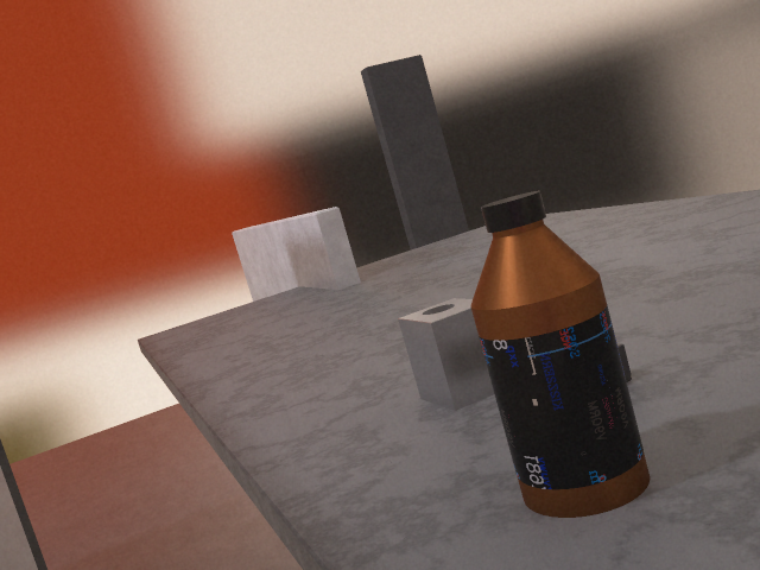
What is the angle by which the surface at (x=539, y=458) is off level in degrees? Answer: approx. 90°
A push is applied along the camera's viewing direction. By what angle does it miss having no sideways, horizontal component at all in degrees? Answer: approx. 83°
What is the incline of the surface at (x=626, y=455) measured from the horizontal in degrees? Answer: approx. 90°
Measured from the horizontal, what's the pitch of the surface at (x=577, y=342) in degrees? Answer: approx. 90°
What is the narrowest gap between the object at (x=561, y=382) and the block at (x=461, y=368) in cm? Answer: approx. 15.6cm
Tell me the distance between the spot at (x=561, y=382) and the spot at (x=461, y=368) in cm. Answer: approx. 22.6cm
